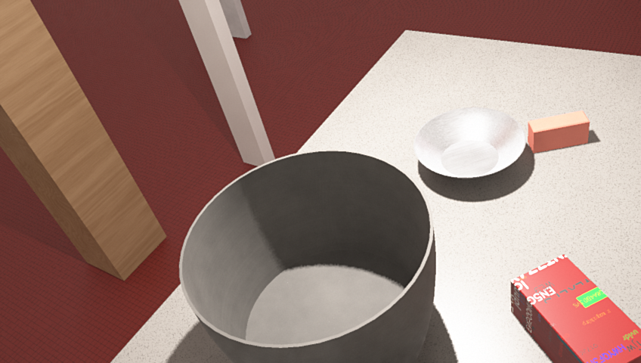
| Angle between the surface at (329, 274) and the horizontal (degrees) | 0 |
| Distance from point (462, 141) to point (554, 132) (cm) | 10.8 |
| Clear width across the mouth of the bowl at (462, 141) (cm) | 12.6 |
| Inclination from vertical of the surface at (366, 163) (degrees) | 1 |
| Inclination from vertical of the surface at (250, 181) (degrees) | 1 |
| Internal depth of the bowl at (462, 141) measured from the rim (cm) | 2.8 |
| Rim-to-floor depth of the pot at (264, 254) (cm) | 13.1 |
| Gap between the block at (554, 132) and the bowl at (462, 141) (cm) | 1.0 |
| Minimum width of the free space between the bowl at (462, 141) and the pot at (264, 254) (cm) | 10.2 |
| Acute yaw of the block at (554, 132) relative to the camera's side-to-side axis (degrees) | 2 |
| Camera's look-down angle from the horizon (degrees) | 41 |
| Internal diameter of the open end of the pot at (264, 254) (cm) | 21.7 |
